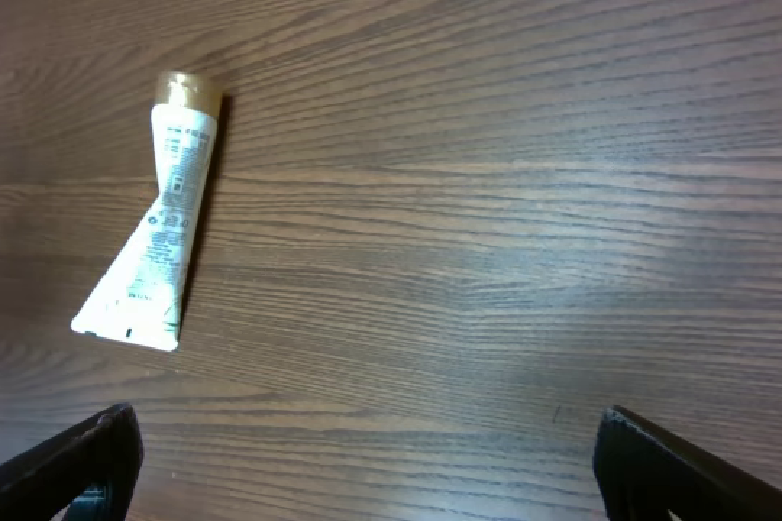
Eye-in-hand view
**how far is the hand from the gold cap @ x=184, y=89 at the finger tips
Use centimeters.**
31.6 centimetres.

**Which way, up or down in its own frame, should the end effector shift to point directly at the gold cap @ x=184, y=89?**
Up.

